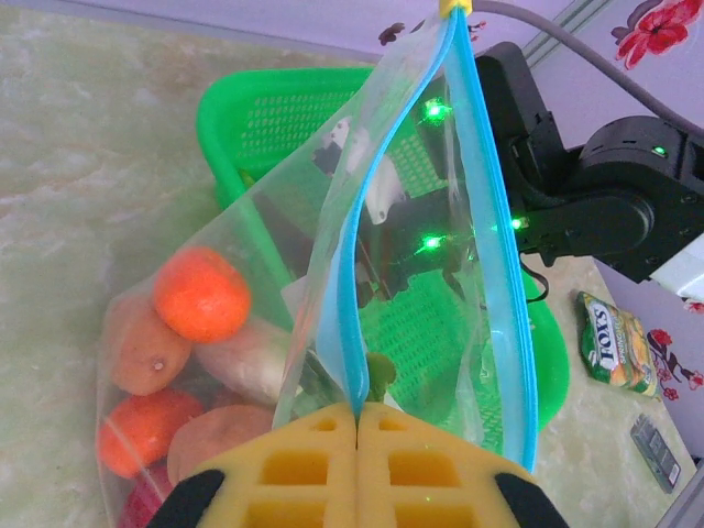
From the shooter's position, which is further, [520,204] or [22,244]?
[22,244]

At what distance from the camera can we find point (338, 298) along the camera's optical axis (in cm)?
9.1

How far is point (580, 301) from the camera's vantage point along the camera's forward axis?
64.3 cm

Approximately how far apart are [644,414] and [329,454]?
73.8 cm

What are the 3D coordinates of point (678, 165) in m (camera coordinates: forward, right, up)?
(0.211, 0.161, 0.048)

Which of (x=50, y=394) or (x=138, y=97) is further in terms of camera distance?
(x=138, y=97)

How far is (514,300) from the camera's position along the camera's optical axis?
12.0 cm

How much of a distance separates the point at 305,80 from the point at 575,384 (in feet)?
1.67

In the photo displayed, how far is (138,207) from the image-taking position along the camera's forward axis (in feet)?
1.18

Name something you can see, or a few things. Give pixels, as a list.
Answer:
- light-blue zipper (490, 231)
- zip-top bag (265, 243)

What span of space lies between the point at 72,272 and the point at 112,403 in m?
0.11

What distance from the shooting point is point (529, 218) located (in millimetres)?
241

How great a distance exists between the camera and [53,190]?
33.1 centimetres

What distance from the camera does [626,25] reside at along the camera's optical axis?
0.67 meters

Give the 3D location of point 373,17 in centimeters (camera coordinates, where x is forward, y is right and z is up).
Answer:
(58.0, 2.9, 33.3)

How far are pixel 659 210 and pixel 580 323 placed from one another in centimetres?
47.5

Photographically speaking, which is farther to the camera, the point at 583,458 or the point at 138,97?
the point at 583,458

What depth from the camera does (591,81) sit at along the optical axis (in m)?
0.72
